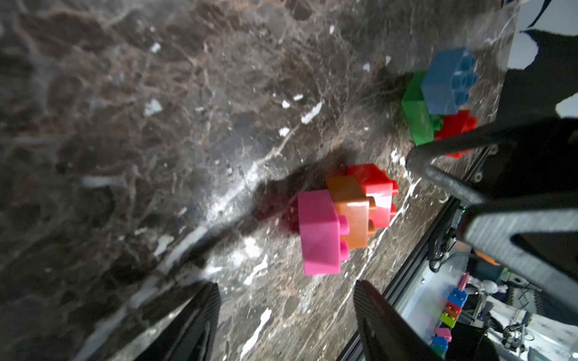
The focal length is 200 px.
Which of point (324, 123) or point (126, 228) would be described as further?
point (324, 123)

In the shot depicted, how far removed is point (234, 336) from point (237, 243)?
5.8 centimetres

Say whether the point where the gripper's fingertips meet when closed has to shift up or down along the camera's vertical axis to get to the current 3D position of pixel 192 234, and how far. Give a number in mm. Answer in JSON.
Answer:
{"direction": "up", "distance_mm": 25}

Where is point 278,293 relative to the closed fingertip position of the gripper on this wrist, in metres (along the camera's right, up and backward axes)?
(-0.004, -0.024, -0.041)

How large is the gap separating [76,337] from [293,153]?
11.4cm

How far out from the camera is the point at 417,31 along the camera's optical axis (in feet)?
0.57

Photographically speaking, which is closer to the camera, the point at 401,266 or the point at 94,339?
the point at 94,339

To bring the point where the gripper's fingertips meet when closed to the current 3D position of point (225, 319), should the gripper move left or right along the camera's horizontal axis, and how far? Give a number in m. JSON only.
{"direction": "left", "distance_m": 0.033}

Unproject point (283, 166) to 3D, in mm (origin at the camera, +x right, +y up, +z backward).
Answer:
(0, 4, -115)

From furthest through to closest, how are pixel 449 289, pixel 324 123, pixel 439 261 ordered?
1. pixel 449 289
2. pixel 439 261
3. pixel 324 123

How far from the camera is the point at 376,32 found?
0.457ft

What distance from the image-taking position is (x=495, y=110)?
0.45 meters

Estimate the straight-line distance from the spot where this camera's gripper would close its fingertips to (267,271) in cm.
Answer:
3.2

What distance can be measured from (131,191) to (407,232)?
30.1 cm

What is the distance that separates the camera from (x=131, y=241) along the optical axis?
77mm

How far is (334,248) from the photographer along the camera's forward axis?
0.337 ft

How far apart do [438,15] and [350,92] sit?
0.14 metres

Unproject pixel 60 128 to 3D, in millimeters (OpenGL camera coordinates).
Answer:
(-66, 13, -60)

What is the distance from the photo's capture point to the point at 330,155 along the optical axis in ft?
0.45

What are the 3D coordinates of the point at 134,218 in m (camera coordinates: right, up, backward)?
(-0.056, -0.015, -0.076)

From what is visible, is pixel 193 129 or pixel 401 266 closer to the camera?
pixel 193 129

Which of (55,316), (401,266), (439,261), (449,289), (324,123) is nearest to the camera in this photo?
(55,316)

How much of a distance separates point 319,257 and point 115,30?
4.58 inches

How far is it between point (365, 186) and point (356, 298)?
0.194 feet

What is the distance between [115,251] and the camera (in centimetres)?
7.5

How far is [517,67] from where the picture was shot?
1.489 ft

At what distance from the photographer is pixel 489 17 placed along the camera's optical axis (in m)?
0.28
